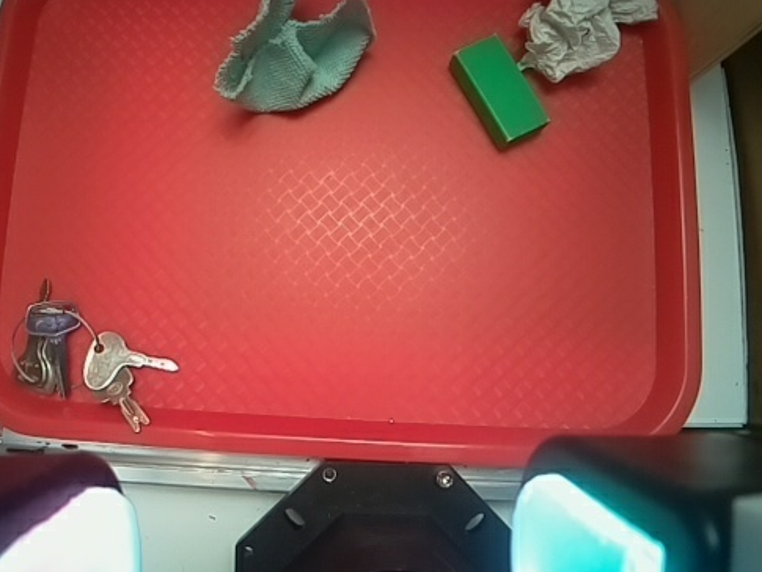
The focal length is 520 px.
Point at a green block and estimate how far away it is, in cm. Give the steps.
Position in the image: (497, 90)
Endpoints: (471, 44), (525, 136)
Apparent size = √((525 − 471)² + (136 − 44)²) = 107 px
Actual size ≈ 6.5 cm
Depth = focal length × actual size / apparent size = 520 × 6.5 / 107 = 31.6 cm
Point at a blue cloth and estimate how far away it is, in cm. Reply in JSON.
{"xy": [288, 52], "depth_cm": 29.1}
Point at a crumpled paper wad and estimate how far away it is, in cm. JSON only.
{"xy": [586, 3], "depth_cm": 28.4}
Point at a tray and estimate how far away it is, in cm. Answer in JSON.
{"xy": [332, 442], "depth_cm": 27.9}
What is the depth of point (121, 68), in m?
0.32
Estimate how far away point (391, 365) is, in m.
0.30
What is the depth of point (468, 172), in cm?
30.7
